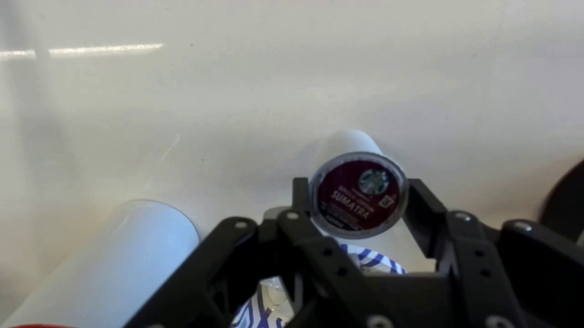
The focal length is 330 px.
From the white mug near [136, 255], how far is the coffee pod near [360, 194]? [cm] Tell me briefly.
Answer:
Straight line: 13.6cm.
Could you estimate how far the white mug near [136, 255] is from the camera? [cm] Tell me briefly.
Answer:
The white mug near [136, 255] sits about 19.7cm away.
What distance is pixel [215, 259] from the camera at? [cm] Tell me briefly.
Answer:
9.9cm or so.
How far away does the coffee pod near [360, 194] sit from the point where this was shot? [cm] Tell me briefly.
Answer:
The coffee pod near [360, 194] sits about 15.7cm away.
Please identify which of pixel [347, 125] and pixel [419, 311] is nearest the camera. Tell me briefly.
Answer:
It's pixel [419, 311].
